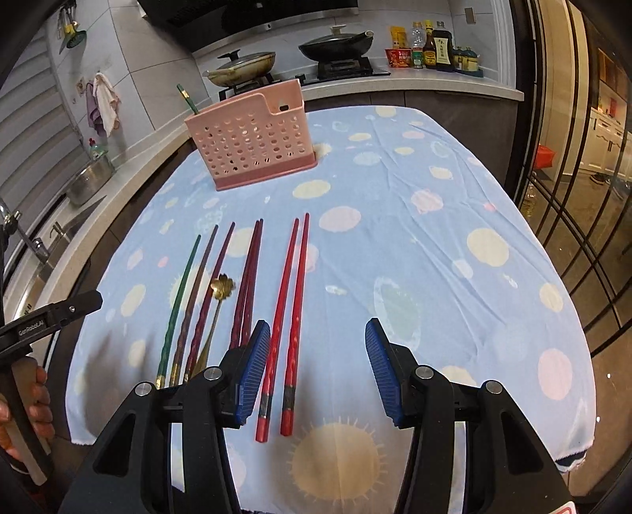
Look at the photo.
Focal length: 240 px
What's nearer the camera in this picture, the spot at pixel <332, 454> or the spot at pixel <355, 332>? Answer: the spot at pixel <332, 454>
Judging from the image, how far is the spot at pixel <312, 64> from the spot at pixel <167, 222> in millimetres? Answer: 1177 mm
Which of the spot at pixel <312, 64> and the spot at pixel <442, 352> is at the front, depth-wise? Answer: the spot at pixel <442, 352>
